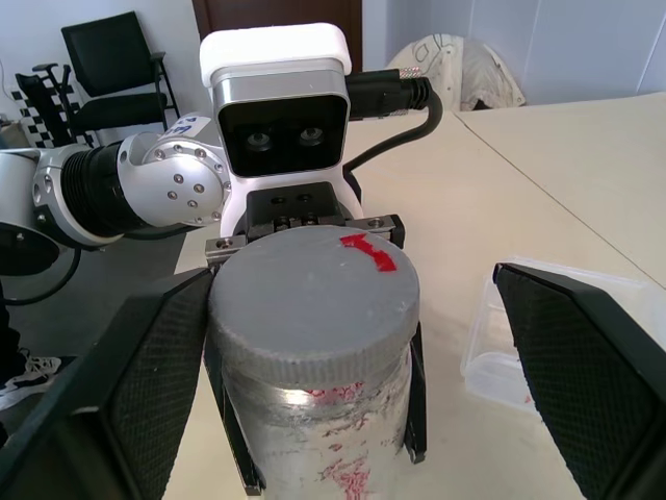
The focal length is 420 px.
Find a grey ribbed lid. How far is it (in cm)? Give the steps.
Pixel: (308, 315)
Endpoints: (209, 307), (417, 307)
Size in the image = 417 − 209 = 208 px
Actual size ≈ 4.5 cm
Distance = focal length × actual size ÷ size in the image = 420 × 4.5 ÷ 208 = 9.1 cm
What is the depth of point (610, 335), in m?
0.07
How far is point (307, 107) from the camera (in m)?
0.13
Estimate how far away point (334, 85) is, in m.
0.13
